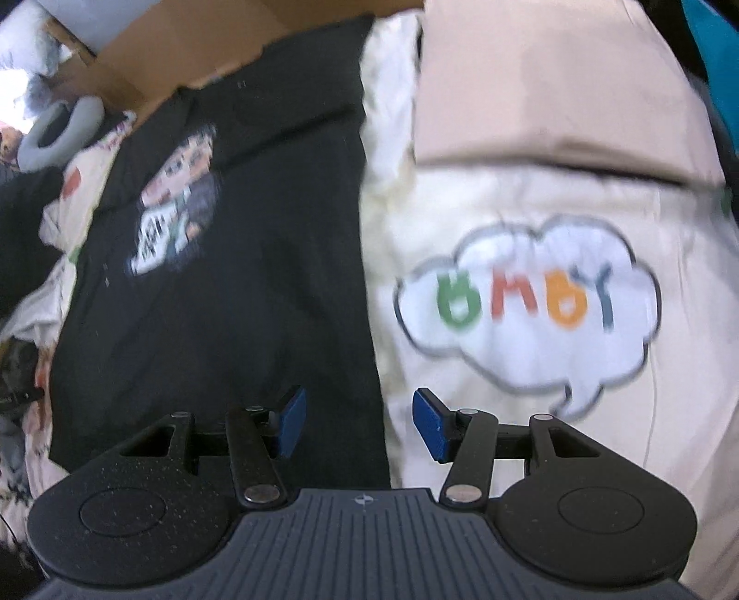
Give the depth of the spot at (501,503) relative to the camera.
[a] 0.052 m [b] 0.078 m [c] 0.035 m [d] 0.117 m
[a]
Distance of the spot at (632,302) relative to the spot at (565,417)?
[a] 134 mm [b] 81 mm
[b]
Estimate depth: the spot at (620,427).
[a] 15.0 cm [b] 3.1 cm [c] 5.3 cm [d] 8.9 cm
[a]
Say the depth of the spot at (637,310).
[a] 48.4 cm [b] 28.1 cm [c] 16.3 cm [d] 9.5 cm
[c]
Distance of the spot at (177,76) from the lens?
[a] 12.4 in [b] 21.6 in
[b]
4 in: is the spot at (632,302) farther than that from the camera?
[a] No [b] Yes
[b]
